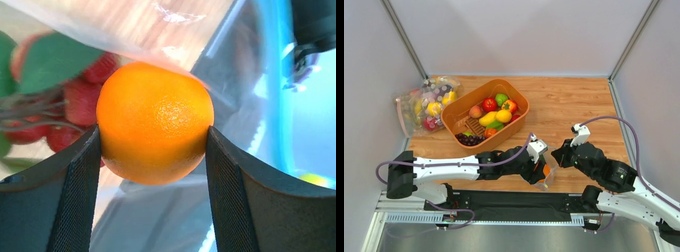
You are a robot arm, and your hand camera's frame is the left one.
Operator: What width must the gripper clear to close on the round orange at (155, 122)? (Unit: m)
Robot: 0.060 m
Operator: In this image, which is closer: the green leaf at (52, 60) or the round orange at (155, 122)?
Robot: the round orange
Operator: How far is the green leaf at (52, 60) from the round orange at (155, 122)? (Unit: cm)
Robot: 8.4 cm
